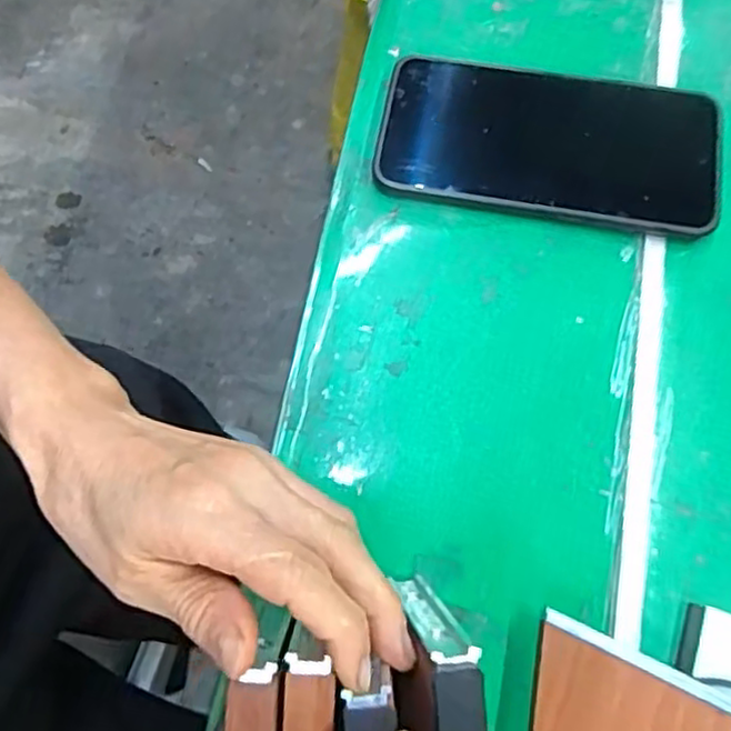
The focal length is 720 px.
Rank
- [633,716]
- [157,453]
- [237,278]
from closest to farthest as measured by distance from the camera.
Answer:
[157,453] → [633,716] → [237,278]

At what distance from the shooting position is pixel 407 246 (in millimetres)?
341

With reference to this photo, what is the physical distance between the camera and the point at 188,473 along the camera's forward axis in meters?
0.24

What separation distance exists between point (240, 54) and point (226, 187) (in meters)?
0.25

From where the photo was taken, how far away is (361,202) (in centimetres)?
34.8

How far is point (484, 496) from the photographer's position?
1.047 feet

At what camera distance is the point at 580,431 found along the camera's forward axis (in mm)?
323

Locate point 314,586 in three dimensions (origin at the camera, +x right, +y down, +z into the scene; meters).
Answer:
(-0.015, 0.064, 0.225)

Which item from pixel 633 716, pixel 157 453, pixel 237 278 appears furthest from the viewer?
pixel 237 278

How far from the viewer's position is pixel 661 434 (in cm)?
32.2

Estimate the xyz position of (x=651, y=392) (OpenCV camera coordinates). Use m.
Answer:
(0.126, 0.011, 0.325)

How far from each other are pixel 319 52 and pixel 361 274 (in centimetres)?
92.8

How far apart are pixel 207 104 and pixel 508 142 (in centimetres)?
90.4

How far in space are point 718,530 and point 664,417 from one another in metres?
0.05

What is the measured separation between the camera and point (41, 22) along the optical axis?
117.0cm

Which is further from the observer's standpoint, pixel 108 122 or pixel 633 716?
pixel 108 122

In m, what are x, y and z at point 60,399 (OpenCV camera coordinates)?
(-0.110, 0.011, 0.263)

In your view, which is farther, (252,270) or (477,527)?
(252,270)

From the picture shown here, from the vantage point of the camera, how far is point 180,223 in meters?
1.08

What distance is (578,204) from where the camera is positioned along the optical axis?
334mm

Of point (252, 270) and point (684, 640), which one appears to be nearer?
point (684, 640)

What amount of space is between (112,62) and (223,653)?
45.77 inches

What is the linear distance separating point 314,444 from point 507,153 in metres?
0.17
